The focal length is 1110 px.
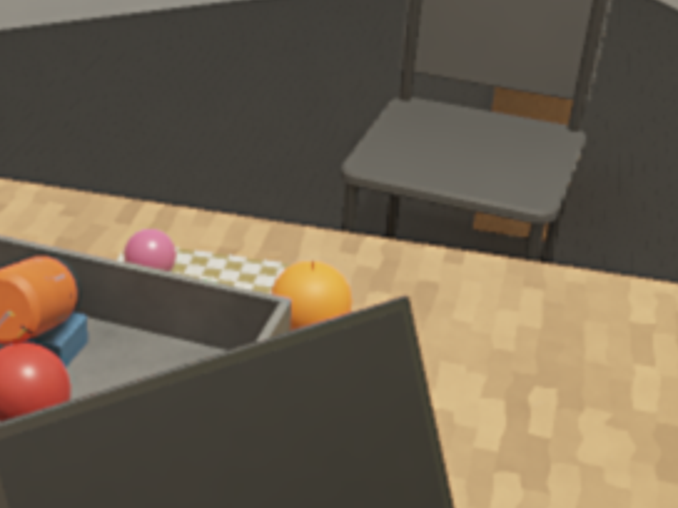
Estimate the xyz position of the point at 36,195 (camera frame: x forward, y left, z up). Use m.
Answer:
(1.320, 0.365, 0.072)

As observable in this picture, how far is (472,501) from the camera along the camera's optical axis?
0.931 meters

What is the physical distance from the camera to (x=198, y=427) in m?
0.753

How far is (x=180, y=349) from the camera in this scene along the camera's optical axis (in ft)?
3.517

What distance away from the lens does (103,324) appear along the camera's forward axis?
43.23 inches

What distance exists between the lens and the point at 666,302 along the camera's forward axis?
3.962 feet

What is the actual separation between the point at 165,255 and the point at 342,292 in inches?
7.90

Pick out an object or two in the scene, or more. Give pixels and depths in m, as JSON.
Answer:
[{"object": "jar", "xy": [26, 300], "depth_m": 0.936}]

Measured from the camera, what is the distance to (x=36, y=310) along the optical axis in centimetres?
94.0

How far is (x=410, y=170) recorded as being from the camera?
229.6cm

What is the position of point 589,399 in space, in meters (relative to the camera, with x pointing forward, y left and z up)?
(1.058, -0.232, -0.136)

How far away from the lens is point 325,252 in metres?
1.249
